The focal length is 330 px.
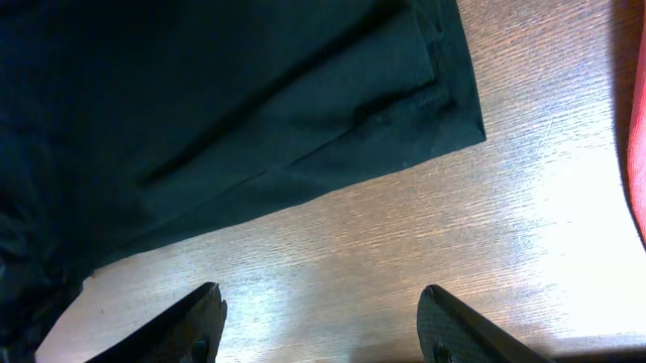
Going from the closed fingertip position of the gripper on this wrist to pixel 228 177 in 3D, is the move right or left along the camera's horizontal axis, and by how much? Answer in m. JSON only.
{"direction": "left", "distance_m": 0.074}

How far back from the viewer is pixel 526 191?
0.218 meters

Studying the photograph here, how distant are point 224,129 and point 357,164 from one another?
0.353 feet

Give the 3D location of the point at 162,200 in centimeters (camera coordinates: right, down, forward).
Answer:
(-14.3, 1.7, 29.5)

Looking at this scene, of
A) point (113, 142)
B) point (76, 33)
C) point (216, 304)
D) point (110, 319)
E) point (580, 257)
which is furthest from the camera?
point (110, 319)

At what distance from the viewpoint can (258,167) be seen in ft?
0.837

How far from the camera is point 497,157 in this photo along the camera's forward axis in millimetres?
216

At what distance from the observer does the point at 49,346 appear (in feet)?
1.523

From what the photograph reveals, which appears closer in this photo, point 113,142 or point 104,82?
point 104,82

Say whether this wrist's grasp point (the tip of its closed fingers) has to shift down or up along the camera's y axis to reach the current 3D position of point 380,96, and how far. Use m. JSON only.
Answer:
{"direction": "up", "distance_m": 0.091}

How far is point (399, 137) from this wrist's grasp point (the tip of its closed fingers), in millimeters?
152

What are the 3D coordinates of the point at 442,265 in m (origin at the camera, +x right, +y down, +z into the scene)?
(0.095, 0.066, 0.254)

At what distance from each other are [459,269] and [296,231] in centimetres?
13.3

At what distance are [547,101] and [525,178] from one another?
5.1 centimetres

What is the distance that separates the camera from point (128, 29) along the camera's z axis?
0.813ft

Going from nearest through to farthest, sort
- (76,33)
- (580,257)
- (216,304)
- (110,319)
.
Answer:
(216,304) < (580,257) < (76,33) < (110,319)

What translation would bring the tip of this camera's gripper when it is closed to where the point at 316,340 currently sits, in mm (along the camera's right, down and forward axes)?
(-3, 121, 224)

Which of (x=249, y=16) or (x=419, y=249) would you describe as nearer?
(x=249, y=16)

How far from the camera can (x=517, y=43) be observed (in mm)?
191

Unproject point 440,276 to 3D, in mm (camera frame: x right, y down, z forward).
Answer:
(95, 76, 258)

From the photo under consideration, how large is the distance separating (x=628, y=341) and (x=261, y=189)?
0.957ft

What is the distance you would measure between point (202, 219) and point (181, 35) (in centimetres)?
15.3

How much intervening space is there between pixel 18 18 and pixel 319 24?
25.9 cm

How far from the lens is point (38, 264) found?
358 millimetres

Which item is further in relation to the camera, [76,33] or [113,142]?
[113,142]

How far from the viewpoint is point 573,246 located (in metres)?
0.222

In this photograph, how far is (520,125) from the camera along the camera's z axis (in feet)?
0.673
